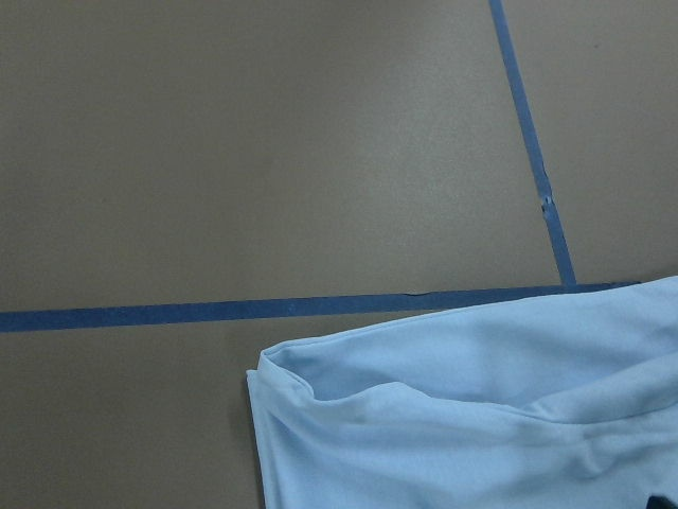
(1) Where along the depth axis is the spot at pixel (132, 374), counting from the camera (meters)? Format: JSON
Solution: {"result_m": 0.243}
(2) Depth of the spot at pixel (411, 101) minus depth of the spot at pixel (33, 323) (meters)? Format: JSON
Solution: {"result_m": 0.078}
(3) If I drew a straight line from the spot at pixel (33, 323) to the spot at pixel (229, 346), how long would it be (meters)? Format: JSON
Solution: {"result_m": 0.097}
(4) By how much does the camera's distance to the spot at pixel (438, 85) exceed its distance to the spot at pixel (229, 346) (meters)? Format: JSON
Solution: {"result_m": 0.076}
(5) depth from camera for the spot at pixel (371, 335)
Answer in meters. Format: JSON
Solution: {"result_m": 0.253}
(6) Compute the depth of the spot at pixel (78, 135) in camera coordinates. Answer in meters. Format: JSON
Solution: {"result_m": 0.281}
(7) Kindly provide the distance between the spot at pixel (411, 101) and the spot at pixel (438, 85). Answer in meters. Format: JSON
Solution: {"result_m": 0.024}
